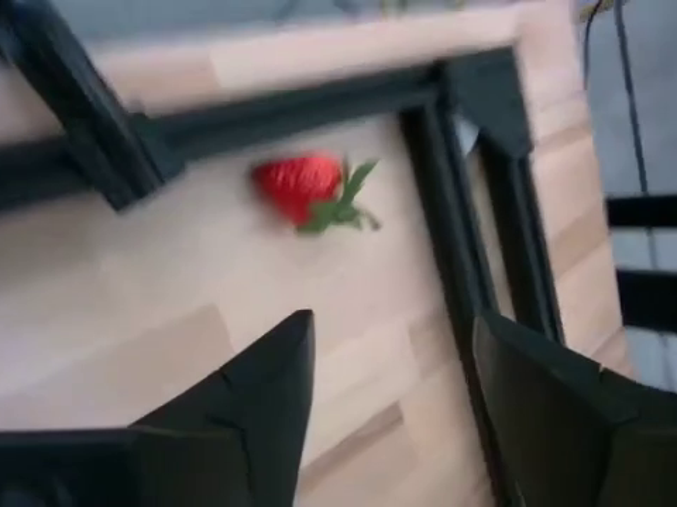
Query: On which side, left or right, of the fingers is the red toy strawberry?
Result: left
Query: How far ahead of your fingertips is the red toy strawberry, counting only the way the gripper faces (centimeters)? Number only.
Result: 7.4
